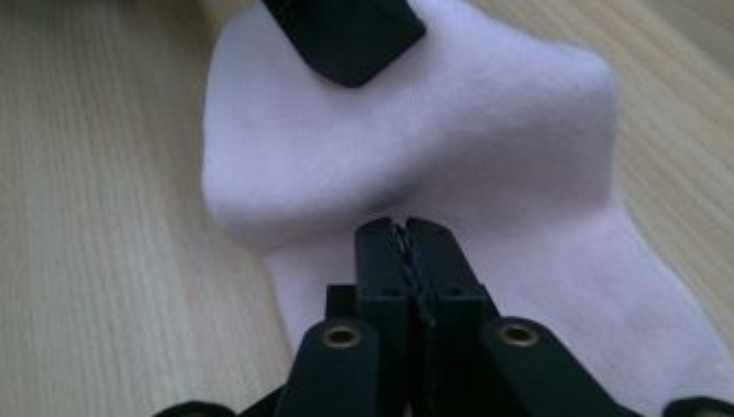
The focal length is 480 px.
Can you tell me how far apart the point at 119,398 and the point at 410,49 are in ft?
0.310

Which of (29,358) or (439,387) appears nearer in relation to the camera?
(439,387)

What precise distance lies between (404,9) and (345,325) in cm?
5.3

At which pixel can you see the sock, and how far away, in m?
(410, 117), 0.088 m

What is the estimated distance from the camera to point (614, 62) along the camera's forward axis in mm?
154

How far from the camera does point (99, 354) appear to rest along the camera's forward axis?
0.106 m

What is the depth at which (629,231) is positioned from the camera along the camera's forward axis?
117 mm

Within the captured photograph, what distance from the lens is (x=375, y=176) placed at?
94 millimetres

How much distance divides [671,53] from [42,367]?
198 mm

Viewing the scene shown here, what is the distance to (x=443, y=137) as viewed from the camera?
0.288ft

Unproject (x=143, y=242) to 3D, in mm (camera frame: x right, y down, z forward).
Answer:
(-58, 9, 121)

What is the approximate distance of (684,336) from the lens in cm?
9.4

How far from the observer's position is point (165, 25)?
166 mm

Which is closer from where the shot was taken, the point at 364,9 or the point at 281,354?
the point at 364,9

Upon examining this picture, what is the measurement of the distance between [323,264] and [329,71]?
0.039 m

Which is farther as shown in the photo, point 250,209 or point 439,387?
point 250,209

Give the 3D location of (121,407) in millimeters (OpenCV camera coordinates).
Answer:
(-53, 43, 100)

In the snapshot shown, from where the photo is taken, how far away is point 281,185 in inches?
4.05
